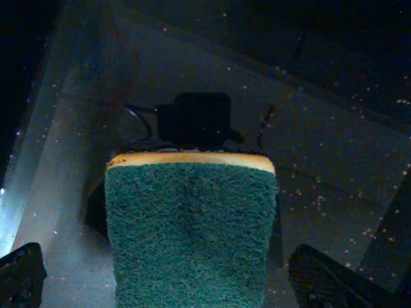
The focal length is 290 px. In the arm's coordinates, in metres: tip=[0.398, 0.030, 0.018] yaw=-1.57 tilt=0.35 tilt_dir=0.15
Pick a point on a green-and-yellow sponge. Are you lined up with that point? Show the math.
Green-and-yellow sponge: at (189, 229)
Going straight down, the gripper lands at: (163, 260)
Gap right in the picture: about 0.008 m
Gap up in the picture: about 0.012 m
Picture right, in the arm's axes = (cos(yaw), sin(yaw)) = (cos(-1.57), sin(-1.57)) = (0.001, -1.000)
Picture up, in the arm's axes = (-sin(yaw), cos(yaw)) = (1.000, 0.001)
Move = gap right * picture right + gap up * picture up = 0.008 * (0.001, -1.000) + 0.012 * (1.000, 0.001) = (0.012, -0.008) m
New position = tip + move = (0.398, 0.030) + (0.012, -0.008) = (0.410, 0.022) m
Length of the move = sqrt(0.012^2 + (-0.008)^2) = 0.014 m
Lined up (within 0.02 m)? 0.014 < 0.02, so yes
